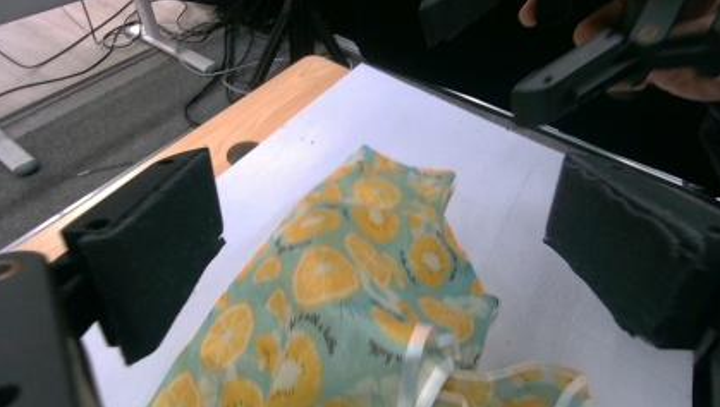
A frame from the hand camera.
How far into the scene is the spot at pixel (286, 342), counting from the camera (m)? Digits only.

0.211

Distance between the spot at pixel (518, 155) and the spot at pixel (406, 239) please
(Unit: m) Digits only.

0.263

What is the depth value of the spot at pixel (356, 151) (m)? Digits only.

0.443

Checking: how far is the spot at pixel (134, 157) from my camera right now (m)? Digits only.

1.237

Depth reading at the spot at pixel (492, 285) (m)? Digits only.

0.374

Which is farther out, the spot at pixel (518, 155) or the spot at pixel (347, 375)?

spot at pixel (518, 155)

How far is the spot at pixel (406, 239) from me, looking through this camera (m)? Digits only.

0.327

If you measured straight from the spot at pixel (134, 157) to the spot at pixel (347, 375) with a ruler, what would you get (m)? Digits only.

1.312

